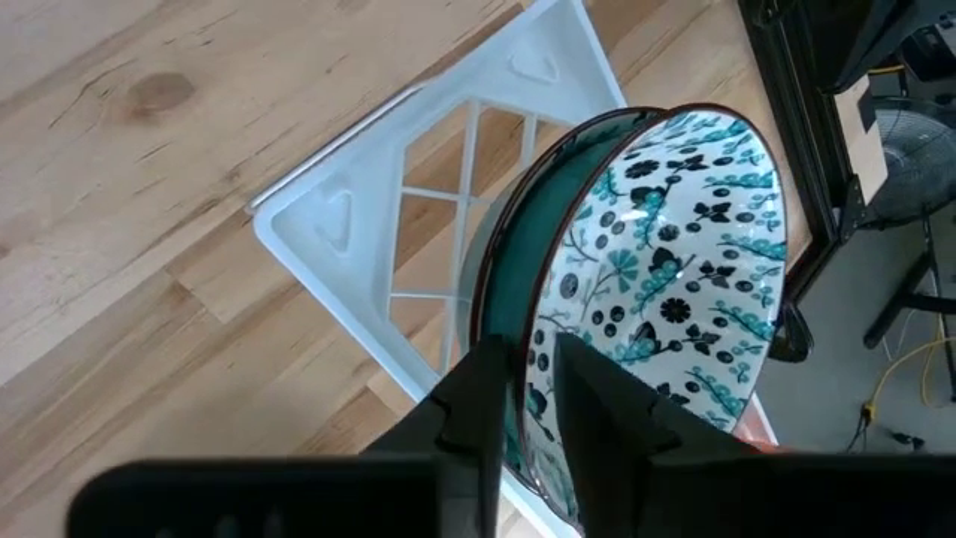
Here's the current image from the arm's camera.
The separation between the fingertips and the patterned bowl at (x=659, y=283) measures 3.4 in.
